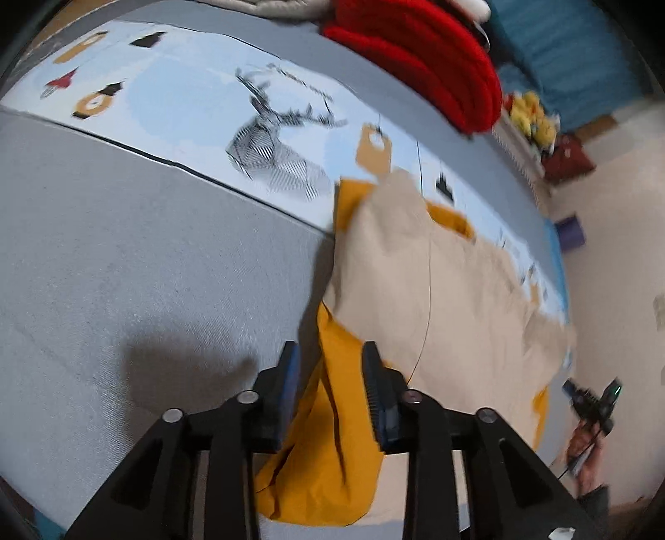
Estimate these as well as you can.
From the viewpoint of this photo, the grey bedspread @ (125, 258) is 14.7 cm away.
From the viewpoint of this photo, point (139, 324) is 14.5 cm away.
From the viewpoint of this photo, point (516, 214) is 68.6 cm away.
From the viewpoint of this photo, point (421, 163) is 40.0 cm away.
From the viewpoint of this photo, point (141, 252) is 15.6 cm away.
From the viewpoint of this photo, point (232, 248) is 19.8 cm away.
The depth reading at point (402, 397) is 7.7 cm.
